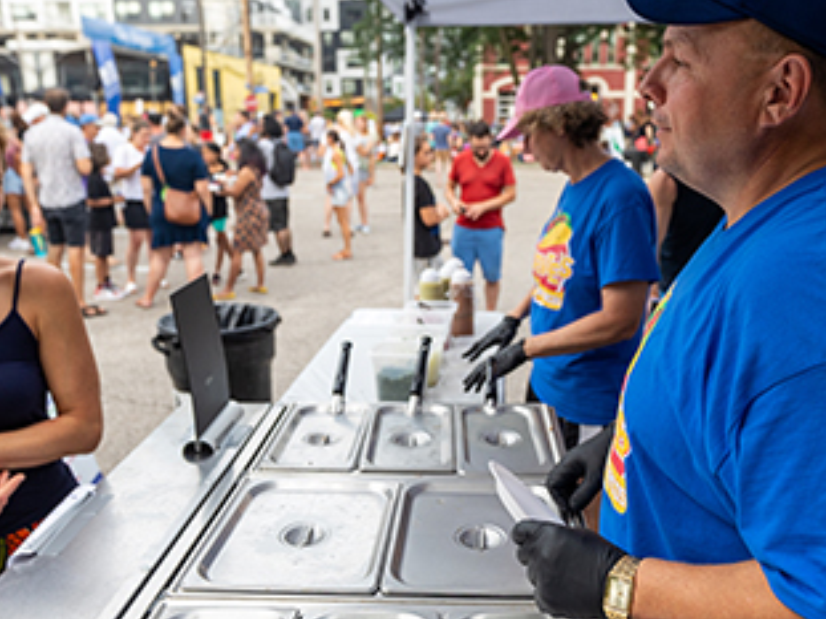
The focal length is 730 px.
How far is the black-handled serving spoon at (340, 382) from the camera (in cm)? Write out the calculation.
Edges: (344, 340), (336, 414)
True size parallel to the image plane ≈ 19.8 cm
Size in pixels = √((344 - 336)² + (414 - 340)²) = 74 px
Depth = focal length · true size / size in pixels = 730 · 19.8 / 74 = 195.3 cm
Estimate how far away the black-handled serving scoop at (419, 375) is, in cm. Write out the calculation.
Edges: (426, 335), (413, 416)
True size parallel to the image plane ≈ 22.0 cm
Size in pixels = √((426 - 413)² + (416 - 335)²) = 82 px
Depth = focal length · true size / size in pixels = 730 · 22.0 / 82 = 195.9 cm
